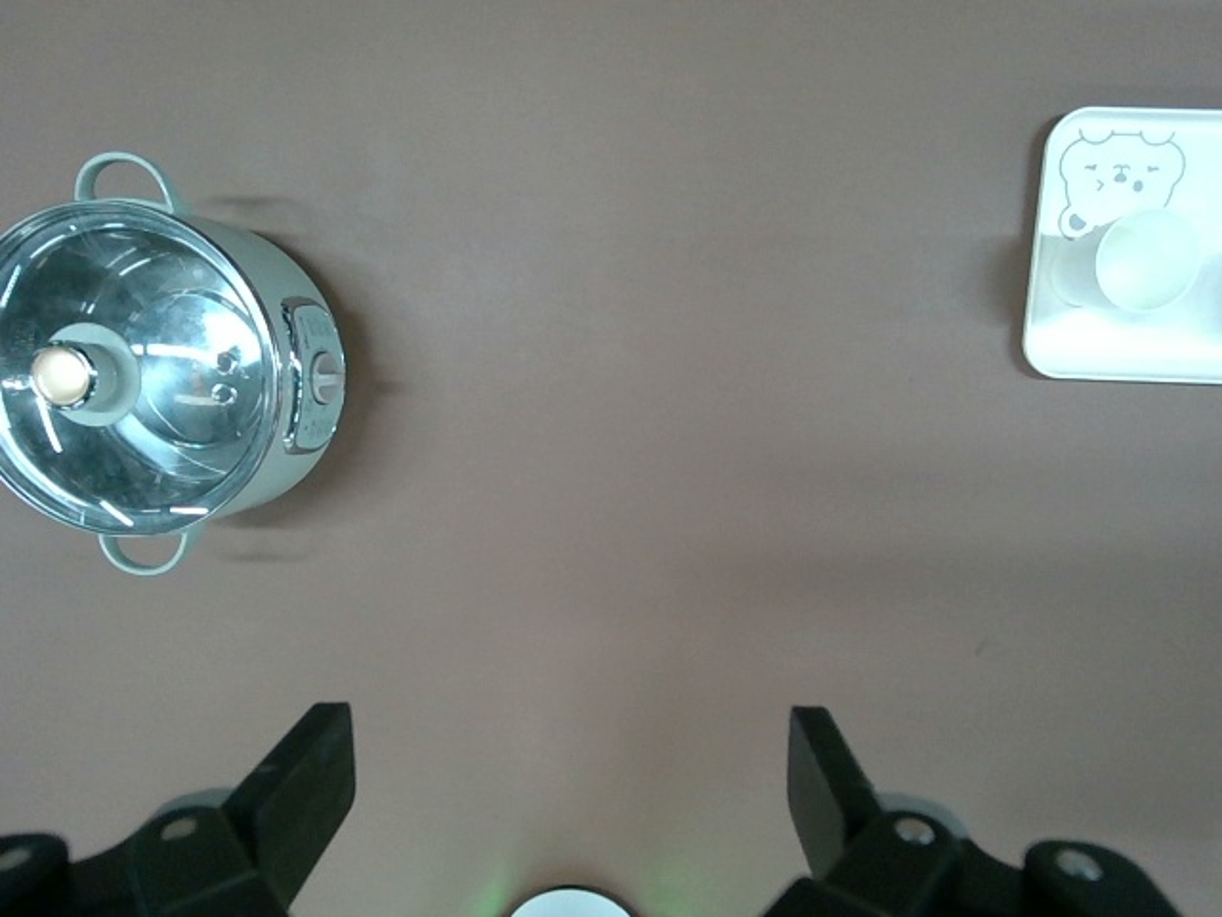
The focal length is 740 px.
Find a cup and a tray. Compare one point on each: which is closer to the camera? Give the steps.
Cup: at (1146, 266), depth ≈ 54.8 cm
Tray: at (1127, 346), depth ≈ 62.7 cm
Depths: 54.8 < 62.7
Closer: cup
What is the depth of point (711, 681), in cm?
69.4
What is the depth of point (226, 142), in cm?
63.4
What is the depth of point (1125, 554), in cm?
66.5
